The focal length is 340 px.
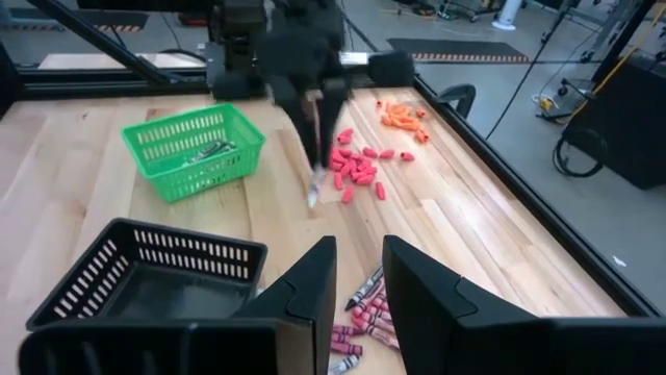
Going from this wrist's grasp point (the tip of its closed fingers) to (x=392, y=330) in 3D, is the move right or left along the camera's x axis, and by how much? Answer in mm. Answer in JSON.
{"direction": "right", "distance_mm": 48}

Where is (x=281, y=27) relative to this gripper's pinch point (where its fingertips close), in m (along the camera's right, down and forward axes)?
(-0.050, -0.144, 0.150)

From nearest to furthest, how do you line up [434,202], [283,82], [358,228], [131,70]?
[283,82], [358,228], [434,202], [131,70]

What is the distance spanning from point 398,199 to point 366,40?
3.067m

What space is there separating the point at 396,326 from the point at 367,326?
252mm

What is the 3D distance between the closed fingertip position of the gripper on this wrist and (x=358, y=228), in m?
0.316

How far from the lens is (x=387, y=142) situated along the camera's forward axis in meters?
0.571

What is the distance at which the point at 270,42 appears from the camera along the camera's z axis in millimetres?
254

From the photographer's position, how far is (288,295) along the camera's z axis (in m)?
0.066

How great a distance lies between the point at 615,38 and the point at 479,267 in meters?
3.721

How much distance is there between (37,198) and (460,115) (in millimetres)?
655

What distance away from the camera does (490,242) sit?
0.432 m

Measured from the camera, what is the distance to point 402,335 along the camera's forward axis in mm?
89

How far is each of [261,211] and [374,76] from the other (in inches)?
8.71

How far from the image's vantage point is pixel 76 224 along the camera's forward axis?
377 mm

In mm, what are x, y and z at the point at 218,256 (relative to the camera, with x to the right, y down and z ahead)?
(-113, 66, 333)

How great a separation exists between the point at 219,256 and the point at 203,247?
1.8 cm

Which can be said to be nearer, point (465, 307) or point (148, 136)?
point (465, 307)

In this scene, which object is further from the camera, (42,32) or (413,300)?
(42,32)

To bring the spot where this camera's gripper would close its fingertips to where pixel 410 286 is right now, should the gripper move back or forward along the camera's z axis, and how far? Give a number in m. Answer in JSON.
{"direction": "back", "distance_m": 0.027}

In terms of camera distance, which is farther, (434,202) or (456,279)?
(434,202)

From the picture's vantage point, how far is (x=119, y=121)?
0.526 meters

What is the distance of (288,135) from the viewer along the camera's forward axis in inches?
21.64

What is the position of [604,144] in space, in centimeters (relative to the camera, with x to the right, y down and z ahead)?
(157.7, -26.8, 193.4)

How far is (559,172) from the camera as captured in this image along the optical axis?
200.7cm

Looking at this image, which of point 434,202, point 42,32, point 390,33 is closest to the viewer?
point 434,202

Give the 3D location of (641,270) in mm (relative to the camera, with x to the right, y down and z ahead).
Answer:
(1395, 359, 1505)
